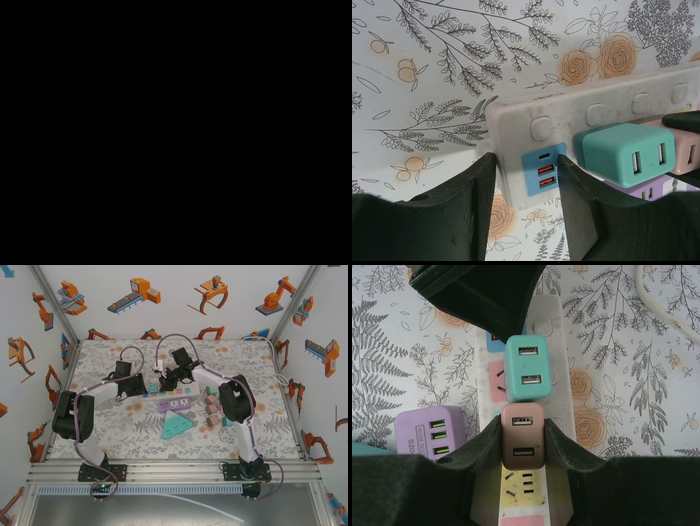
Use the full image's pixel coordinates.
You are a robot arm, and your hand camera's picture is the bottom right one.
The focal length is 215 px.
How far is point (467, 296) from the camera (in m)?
0.129
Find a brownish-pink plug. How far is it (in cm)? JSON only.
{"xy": [523, 435], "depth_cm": 12.5}
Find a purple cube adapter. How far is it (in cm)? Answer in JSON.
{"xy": [430, 431], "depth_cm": 17.4}
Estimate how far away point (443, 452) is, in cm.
17.5
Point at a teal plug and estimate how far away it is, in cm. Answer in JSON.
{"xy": [527, 368], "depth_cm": 13.0}
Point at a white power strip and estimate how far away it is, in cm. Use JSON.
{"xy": [561, 382], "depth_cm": 17.8}
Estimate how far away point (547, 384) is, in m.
0.130
